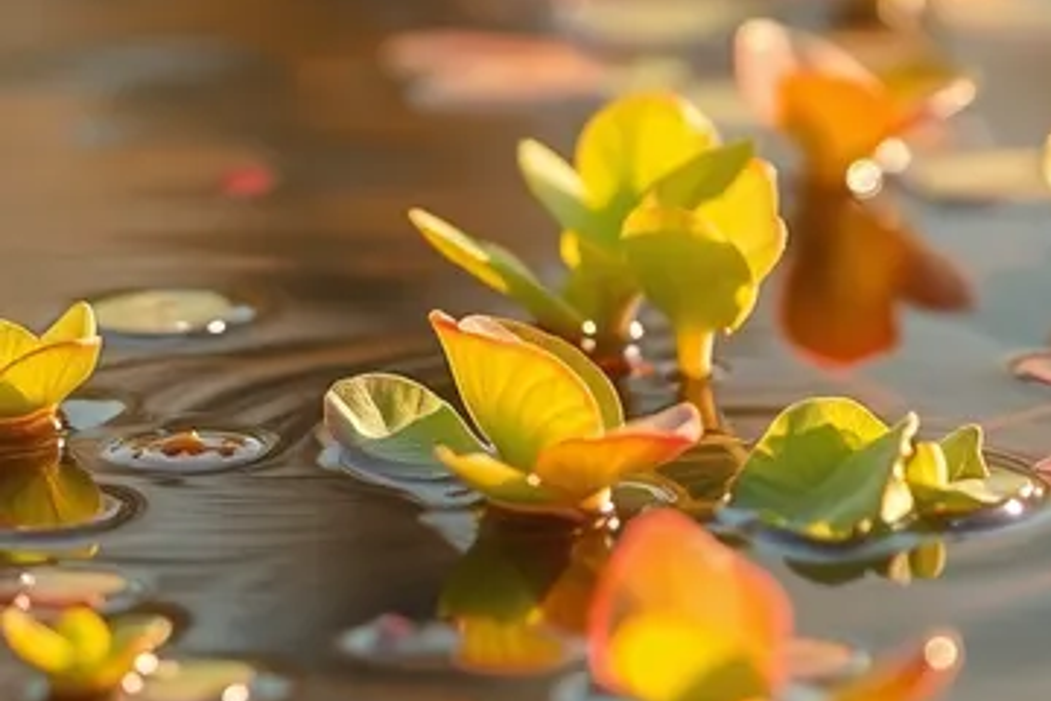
Q: Depth of the green leaf at pixel (830, 471) from the viewer (cm)? Roughly is fine.
A: 42 cm, roughly.
Q: Estimate the distance from the camera to the floating leaf at pixel (547, 419). Report lengths in cm. Roughly is fine.
A: The floating leaf at pixel (547, 419) sits about 42 cm away.
Q: Find out if the sunlit leaf at pixel (687, 626) is farther than 60 cm from the camera
Yes or no?
A: no
Q: The surface at (1, 211): less than 21 cm from camera? Yes or no?
A: no
Q: Guess how far the surface at (246, 644) is from the lens. Report lengths in cm. Roughly is fine.
A: It's roughly 41 cm from the lens.
Q: Depth-wise, which is further back, the surface at (275, 465) or the surface at (707, 626)?
A: The farther one is the surface at (275, 465).
Q: Can you estimate how far the sunlit leaf at pixel (687, 626) is from the floating leaf at pixel (547, 419) (cm)? Roughly is fine.
A: Roughly 5 cm in a straight line.
